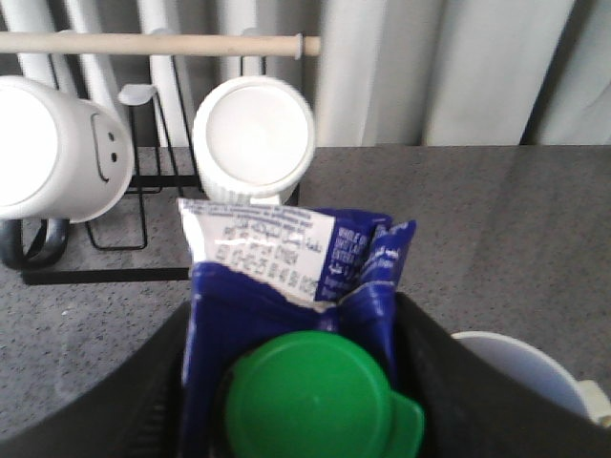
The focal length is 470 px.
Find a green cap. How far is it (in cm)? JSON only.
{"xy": [310, 395], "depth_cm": 8.1}
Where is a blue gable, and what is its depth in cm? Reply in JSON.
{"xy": [287, 287], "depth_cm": 9.8}
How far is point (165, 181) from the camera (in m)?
0.475
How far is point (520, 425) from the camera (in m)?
0.065
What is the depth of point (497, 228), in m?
0.446
